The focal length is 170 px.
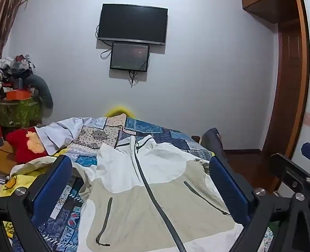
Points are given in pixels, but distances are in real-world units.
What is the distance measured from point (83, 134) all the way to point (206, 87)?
1.531 meters

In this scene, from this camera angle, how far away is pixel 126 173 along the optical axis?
637mm

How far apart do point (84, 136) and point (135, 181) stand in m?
0.480

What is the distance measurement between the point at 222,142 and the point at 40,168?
215.4 cm

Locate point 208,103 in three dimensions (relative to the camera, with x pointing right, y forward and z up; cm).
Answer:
(67.3, 196.5, 26.9)

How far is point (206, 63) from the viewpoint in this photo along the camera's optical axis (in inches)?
71.32

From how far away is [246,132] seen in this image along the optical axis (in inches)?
85.38

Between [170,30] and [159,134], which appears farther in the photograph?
[170,30]

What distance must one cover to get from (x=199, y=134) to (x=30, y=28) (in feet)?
8.667

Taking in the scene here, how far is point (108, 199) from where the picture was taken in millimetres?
514

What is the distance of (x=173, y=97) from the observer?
189.7 cm

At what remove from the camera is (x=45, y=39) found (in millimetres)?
1476

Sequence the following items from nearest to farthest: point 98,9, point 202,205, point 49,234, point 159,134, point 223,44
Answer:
point 49,234, point 202,205, point 159,134, point 98,9, point 223,44

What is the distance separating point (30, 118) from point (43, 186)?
6.173 ft

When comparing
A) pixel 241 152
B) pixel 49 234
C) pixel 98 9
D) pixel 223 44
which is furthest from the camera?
pixel 241 152

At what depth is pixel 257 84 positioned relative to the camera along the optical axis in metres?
1.969

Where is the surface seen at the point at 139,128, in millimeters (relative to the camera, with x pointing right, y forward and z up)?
(-110, 1117, -15)

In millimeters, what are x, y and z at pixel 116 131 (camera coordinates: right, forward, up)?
(-241, 1024, -34)

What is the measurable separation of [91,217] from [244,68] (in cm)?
227.4

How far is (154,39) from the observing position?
1601 mm

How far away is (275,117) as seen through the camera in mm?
1963

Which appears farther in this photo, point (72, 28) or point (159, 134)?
point (72, 28)
